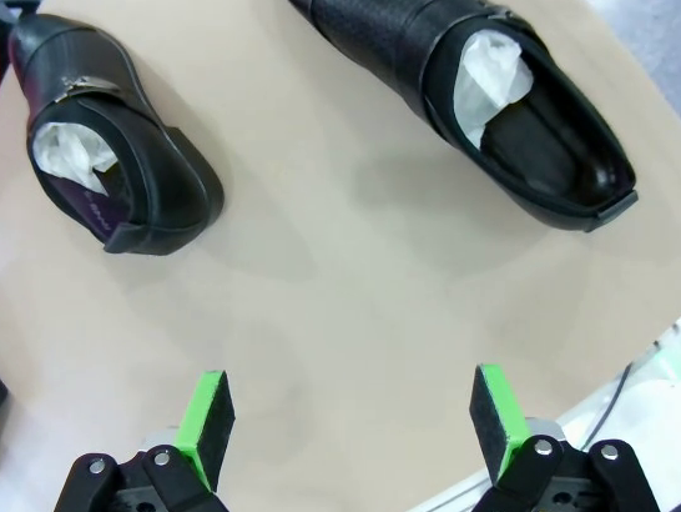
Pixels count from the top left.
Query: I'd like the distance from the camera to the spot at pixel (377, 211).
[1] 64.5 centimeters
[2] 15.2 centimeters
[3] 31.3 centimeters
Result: [3] 31.3 centimeters
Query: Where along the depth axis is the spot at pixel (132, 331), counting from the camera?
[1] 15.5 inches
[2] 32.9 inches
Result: [1] 15.5 inches
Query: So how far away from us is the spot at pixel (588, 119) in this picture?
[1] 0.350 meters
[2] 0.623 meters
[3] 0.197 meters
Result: [3] 0.197 meters
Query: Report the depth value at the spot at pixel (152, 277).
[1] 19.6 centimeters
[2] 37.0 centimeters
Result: [2] 37.0 centimeters
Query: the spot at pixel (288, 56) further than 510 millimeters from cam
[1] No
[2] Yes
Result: [1] No
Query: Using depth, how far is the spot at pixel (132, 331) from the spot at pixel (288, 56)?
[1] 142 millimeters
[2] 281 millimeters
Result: [2] 281 millimeters
